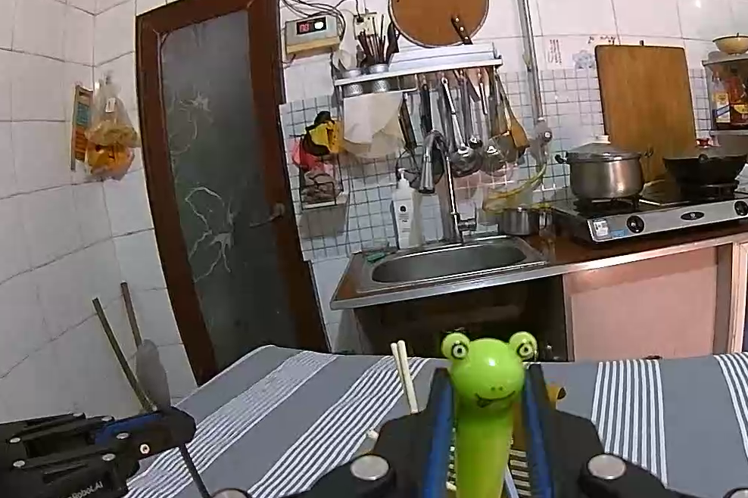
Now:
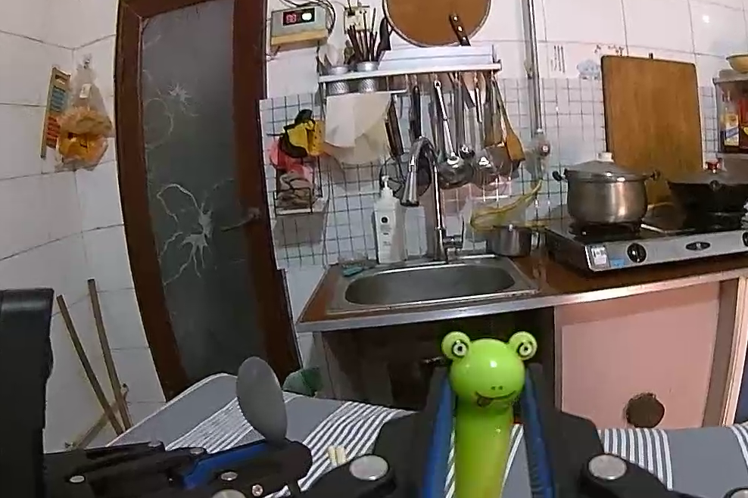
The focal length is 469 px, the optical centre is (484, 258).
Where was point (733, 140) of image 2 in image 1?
[725, 118]
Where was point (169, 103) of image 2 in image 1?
[192, 111]
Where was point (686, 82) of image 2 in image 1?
[676, 66]
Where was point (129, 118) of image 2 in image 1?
[153, 128]
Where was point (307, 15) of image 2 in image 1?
[319, 24]
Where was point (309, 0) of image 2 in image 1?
[319, 10]
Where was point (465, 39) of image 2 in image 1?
[467, 38]
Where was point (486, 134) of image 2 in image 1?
[492, 124]
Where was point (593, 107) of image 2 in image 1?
[589, 94]
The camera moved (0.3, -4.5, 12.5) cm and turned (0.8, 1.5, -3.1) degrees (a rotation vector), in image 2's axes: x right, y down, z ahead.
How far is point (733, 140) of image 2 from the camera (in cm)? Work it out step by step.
In image 1: (725, 118)
Lens distortion: too large to triangulate
Depth ≈ 167.0 cm
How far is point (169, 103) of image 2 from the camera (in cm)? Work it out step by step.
In image 1: (192, 111)
Lens distortion: too large to triangulate
Depth ≈ 134.7 cm
